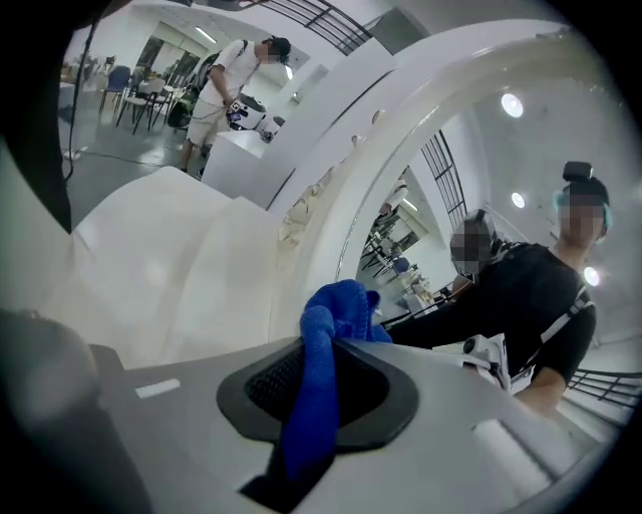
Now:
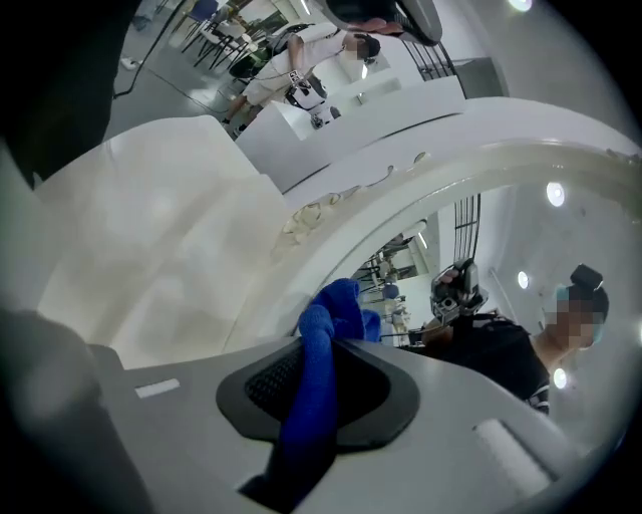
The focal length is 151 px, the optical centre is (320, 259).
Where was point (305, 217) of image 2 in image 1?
[295, 216]
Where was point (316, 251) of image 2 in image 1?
[318, 240]
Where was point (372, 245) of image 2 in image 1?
[366, 219]
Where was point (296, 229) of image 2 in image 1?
[291, 231]
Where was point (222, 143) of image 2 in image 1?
[187, 184]
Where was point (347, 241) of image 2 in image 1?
[343, 219]
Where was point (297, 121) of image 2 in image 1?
[249, 143]
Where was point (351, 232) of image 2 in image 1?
[343, 210]
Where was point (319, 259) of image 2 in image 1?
[324, 246]
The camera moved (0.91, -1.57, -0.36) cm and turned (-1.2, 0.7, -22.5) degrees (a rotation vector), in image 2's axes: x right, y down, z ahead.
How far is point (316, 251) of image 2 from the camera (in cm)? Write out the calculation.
Same point in image 1: (318, 240)
Lens distortion: small
With the camera's turn undone = (318, 240) rotated by (1.2, -0.7, 22.5) degrees = (324, 237)
Shift in y = 237 - 251 = -14 px
Pixels from centre = 237 - 259 = -22 px
Depth = (focal length * move down - pixels from centre * move ahead) / shift = (151 * (-1.57) - (-22) * (-0.36)) / (-14) = (-237.07 - 7.92) / (-14) = -244.99 / (-14) = 17.5 cm
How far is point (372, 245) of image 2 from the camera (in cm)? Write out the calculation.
Same point in image 1: (366, 219)
Lens distortion: small
With the camera's turn undone = (366, 219) rotated by (1.2, -0.7, 22.5) degrees = (377, 236)
Shift in y = 236 - 245 = -9 px, too small to triangulate
Depth by eye: about 19.4 cm
